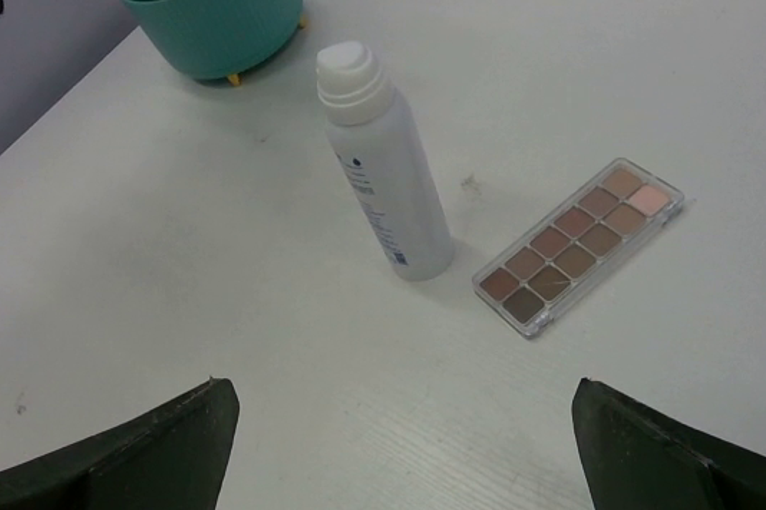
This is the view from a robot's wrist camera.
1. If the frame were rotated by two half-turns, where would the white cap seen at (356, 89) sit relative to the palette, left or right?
left
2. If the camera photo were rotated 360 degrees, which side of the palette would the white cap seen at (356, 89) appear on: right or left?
left
